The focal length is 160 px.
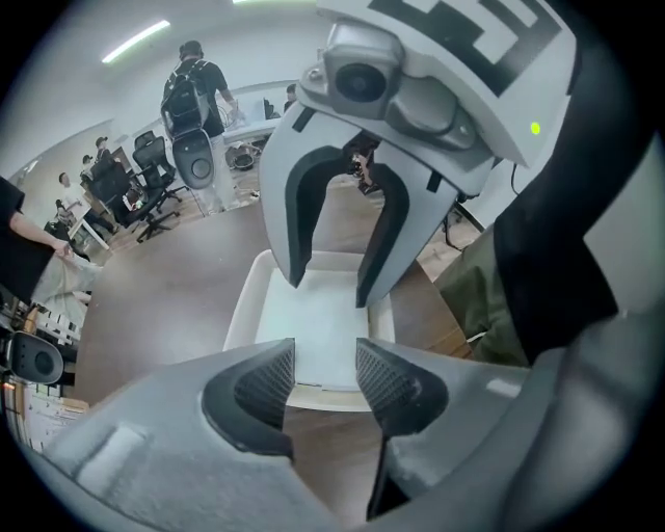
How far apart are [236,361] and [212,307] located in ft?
0.574

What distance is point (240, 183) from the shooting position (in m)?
1.972

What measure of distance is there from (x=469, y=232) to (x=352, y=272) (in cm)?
215.3

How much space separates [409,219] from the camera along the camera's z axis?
92 mm

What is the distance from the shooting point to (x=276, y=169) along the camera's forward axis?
0.094 meters

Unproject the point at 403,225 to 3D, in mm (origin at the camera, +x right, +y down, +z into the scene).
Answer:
(48, -25, 95)

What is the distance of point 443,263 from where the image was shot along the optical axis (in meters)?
1.243

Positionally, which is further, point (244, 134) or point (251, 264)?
point (244, 134)

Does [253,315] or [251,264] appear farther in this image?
[251,264]

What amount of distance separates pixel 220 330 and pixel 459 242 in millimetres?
1993

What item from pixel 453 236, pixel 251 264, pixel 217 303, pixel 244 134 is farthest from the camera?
pixel 453 236

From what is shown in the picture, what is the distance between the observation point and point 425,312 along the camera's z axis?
18.8 cm

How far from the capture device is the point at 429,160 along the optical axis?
0.072m

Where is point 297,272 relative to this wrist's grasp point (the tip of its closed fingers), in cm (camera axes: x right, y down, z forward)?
(-3.2, -4.7, 0.8)

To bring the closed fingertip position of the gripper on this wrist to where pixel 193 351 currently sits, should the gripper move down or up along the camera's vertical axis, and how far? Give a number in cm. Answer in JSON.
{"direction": "down", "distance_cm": 6.0}

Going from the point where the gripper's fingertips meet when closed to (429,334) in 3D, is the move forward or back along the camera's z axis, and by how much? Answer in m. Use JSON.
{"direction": "forward", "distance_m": 0.061}

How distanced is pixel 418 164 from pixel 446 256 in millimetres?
1611

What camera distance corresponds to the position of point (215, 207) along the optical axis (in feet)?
4.342

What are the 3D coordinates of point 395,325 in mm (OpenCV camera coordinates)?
(81, 76, 179)

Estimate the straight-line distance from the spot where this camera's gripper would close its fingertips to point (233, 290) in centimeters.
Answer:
17.5

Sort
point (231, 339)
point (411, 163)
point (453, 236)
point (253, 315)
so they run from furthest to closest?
point (453, 236) > point (253, 315) > point (231, 339) > point (411, 163)

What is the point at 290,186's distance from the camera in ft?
0.320

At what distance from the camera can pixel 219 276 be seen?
0.215 meters

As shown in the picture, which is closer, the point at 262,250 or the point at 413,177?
the point at 413,177

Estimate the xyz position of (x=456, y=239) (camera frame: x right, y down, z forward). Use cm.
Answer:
(137.4, -26.9, 141.8)

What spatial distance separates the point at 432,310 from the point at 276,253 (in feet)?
0.688

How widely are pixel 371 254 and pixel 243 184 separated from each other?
2507 mm
